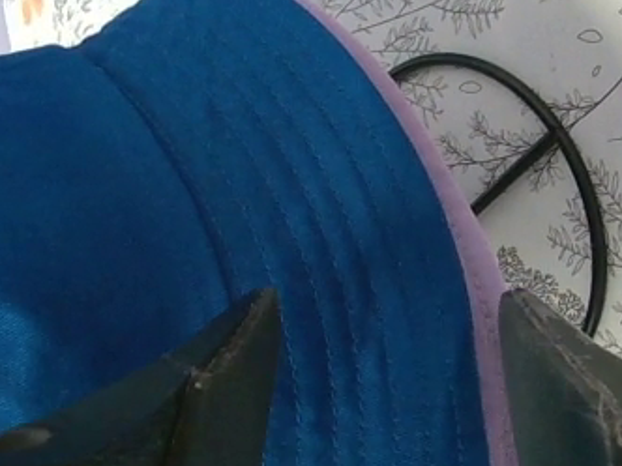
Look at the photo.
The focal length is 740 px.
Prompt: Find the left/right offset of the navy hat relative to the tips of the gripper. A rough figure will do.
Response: left by 7 cm

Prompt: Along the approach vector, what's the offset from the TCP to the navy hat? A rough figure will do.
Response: approximately 1 cm

